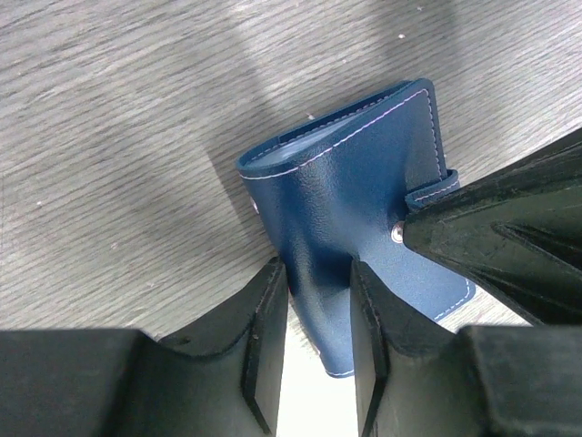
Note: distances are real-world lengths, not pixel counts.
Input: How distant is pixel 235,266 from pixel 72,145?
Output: ~6.5 cm.
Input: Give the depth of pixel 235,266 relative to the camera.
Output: ~14.8 cm.
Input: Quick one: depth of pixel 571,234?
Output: ~9.6 cm.
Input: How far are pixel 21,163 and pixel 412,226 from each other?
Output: ~11.9 cm.
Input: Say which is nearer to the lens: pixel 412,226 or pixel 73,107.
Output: Pixel 73,107.
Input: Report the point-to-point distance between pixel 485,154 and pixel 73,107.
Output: ~16.1 cm.
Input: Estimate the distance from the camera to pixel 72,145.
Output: ~11.6 cm.
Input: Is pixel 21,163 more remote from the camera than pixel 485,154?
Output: No.
